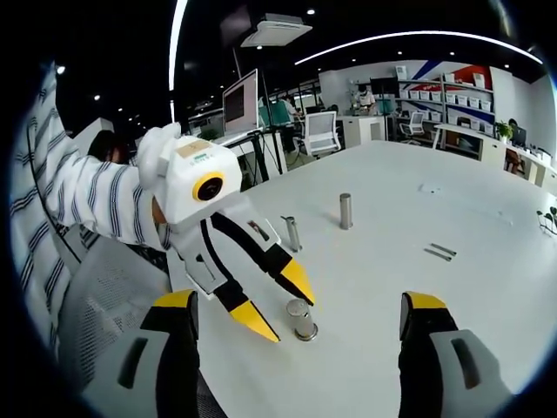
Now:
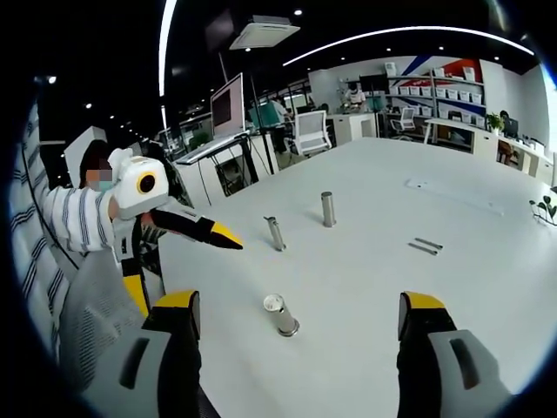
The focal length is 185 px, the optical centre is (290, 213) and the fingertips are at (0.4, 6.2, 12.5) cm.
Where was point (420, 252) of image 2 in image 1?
[435, 257]
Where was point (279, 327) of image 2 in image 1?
[298, 331]
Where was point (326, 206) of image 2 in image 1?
[344, 208]
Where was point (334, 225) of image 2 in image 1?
[350, 228]
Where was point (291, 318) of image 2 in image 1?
[311, 322]
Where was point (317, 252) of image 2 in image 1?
[334, 255]
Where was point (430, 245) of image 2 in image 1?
[445, 251]
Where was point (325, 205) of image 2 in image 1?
[343, 207]
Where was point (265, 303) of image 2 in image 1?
[289, 307]
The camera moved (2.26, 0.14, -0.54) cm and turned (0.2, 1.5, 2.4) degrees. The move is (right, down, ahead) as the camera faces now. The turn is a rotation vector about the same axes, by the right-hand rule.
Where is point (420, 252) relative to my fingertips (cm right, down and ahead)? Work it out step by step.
Match in image 1: (435, 257)
Lens distortion: too large to triangulate
Depth by eye ≈ 23.1 cm
Right of the camera ≈ 20.0 cm
Down from the camera ≈ 6.0 cm
From the fingertips = (right, down, depth) - fingertips = (20.0, 6.0, 23.1) - (0.4, 6.2, 12.5) = (19.6, -0.2, 10.6) cm
Is that point where the fingertips would close? no
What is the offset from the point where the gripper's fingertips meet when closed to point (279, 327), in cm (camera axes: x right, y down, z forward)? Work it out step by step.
Match in image 1: (298, 331)
Lens distortion: too large to triangulate
Depth by eye ≈ 17.5 cm
Right of the camera ≈ -1.2 cm
Down from the camera ≈ 12.6 cm
From the fingertips = (right, down, depth) - fingertips = (-1.2, 12.6, 17.5) - (0.4, 6.2, 12.5) = (-1.6, 6.4, 5.0) cm
Is that point where the fingertips would close? no
